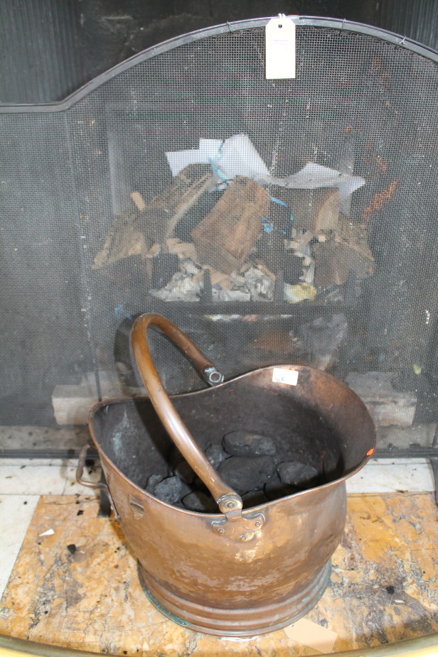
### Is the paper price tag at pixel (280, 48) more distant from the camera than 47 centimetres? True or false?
True

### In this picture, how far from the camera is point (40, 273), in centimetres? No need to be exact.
107

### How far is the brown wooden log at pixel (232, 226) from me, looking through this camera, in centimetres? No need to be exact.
103

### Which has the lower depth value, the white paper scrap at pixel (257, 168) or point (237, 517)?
point (237, 517)

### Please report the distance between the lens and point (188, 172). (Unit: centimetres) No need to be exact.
100

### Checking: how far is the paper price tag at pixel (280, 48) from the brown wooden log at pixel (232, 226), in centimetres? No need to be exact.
26

